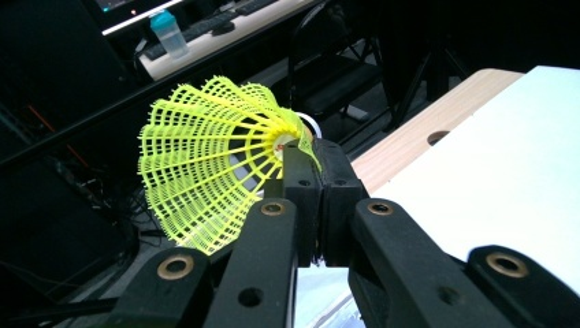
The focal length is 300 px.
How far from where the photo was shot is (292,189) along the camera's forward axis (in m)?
0.085

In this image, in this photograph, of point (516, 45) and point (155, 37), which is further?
point (155, 37)

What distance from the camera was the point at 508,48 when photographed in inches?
45.91

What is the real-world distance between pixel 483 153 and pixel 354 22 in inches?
37.64

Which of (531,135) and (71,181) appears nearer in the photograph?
(531,135)

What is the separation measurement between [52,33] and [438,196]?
1569mm

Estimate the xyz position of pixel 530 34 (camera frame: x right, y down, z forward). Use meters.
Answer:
(0.869, -0.470, 1.068)

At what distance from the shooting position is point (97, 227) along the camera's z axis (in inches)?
55.16

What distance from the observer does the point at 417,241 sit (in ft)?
0.206

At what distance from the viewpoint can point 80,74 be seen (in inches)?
52.56

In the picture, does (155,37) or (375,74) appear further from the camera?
(155,37)

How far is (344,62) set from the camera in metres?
1.364

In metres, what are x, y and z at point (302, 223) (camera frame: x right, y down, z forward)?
(0.004, 0.017, 0.085)

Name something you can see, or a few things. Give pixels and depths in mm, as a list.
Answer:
- blue-capped bottle [168,34]: 1089 mm

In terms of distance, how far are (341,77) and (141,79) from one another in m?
0.923

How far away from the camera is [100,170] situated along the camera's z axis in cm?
168.5

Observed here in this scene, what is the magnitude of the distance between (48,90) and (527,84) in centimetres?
178.2

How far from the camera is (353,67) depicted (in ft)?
4.281
